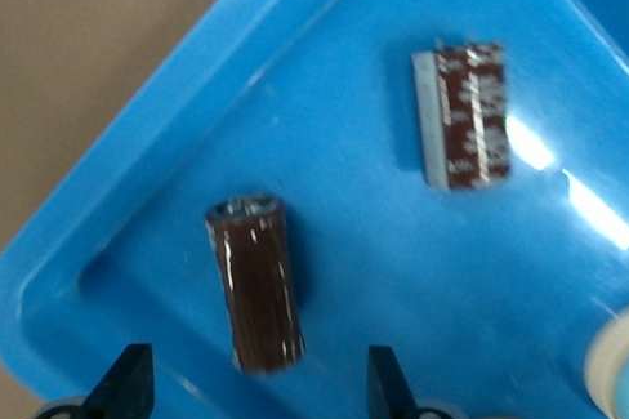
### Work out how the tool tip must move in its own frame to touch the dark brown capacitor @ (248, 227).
left: 0.4 cm / up: 5.0 cm / forward: 1.1 cm

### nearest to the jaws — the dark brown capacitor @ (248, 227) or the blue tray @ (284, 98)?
dark brown capacitor

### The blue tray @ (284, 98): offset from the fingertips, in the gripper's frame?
right: 0.8 cm / up: 9.5 cm / forward: 2.8 cm

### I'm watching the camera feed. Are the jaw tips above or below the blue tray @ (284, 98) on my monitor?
below

